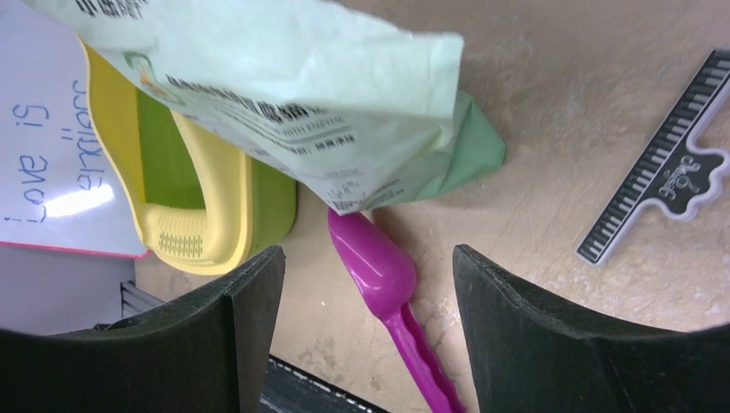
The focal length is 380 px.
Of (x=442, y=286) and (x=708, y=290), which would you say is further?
(x=442, y=286)

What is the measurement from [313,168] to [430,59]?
0.336 feet

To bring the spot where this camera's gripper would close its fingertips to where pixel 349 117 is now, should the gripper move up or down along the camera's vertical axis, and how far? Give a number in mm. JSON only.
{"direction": "up", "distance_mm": 58}

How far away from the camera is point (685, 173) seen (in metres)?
0.22

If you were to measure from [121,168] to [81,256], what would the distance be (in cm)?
42.7

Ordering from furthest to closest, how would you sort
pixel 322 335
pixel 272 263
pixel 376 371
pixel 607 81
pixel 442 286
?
pixel 322 335
pixel 376 371
pixel 442 286
pixel 607 81
pixel 272 263

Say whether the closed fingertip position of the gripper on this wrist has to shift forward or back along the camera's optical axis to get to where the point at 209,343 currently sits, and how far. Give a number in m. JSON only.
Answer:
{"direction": "back", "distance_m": 0.069}

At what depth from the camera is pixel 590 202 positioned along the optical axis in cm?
26.7

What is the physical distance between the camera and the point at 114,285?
32.96 inches

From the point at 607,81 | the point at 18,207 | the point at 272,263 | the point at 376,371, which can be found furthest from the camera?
the point at 18,207

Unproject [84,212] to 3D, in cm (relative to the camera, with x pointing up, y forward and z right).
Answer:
(0.1, 64.7, -50.3)

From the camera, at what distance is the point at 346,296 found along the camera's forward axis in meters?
0.42

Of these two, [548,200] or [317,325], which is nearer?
[548,200]

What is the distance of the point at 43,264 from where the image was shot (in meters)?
0.74

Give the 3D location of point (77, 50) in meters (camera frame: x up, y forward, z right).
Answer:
(0.254, 0.578, -0.461)

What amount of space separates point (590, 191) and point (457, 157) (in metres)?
0.10

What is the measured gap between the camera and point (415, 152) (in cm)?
20.8

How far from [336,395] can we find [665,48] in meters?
0.44

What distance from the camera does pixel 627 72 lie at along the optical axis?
9.75 inches

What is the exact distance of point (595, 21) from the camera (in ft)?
0.84

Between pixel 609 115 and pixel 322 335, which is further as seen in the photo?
pixel 322 335

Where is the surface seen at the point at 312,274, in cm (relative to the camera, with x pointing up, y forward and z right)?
(-7.5, 45.2, -7.1)

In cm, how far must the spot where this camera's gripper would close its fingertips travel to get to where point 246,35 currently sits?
10.2

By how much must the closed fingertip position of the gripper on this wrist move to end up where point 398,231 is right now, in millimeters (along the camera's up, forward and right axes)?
(-3, 221, 27)

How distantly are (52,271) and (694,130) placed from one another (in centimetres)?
100.7

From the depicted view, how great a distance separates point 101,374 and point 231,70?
146 mm

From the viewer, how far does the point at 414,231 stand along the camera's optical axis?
36.0 centimetres
